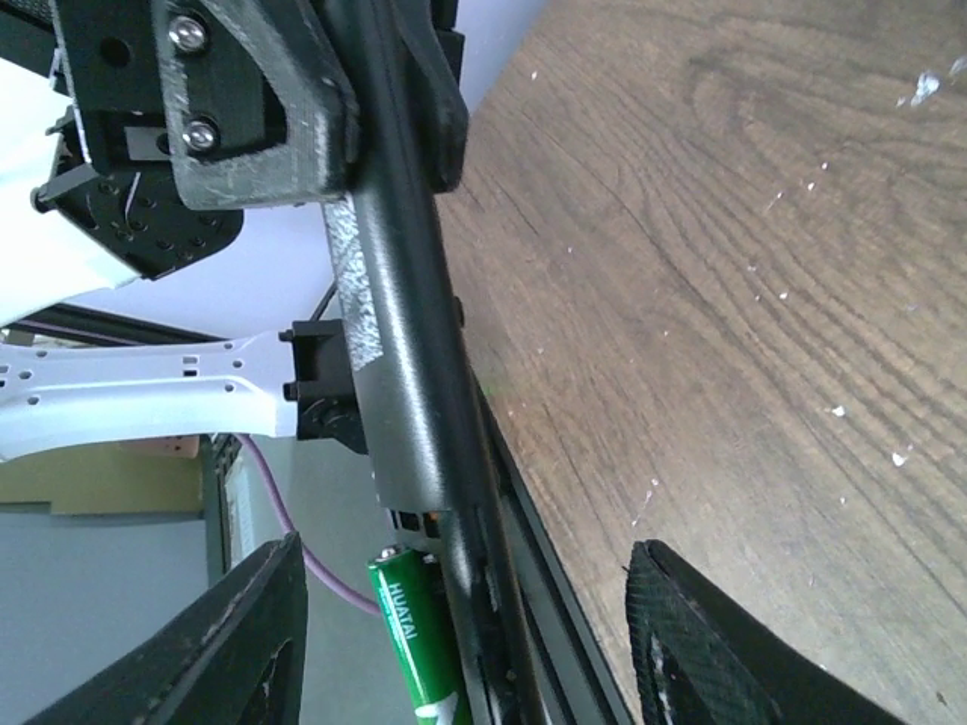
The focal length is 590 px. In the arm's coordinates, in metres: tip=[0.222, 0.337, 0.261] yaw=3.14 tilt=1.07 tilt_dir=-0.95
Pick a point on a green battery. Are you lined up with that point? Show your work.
Green battery: pixel (404, 577)
Where the gripper would land, going straight down: (510, 575)
Gap right in the picture ~ -0.020 m
Gap up in the picture ~ 0.000 m
Picture right, in the arm's axes = (cos(yaw), sin(yaw)) = (cos(3.14), sin(3.14)) = (-1.000, 0.002)
Picture up, in the arm's axes = (-sin(yaw), cos(yaw)) = (-0.002, -1.000)
Move = gap right * picture right + gap up * picture up = -0.020 * (-1.000, 0.002) + 0.000 * (-0.002, -1.000) = (0.020, 0.000) m
Target = tip + move = (0.222, 0.337) + (0.020, 0.000) = (0.242, 0.337) m
Length of the move = sqrt(0.020**2 + 0.000**2) = 0.02000 m
Lined up (within 0.02 m)? 0.02000 >= 0.02, so no
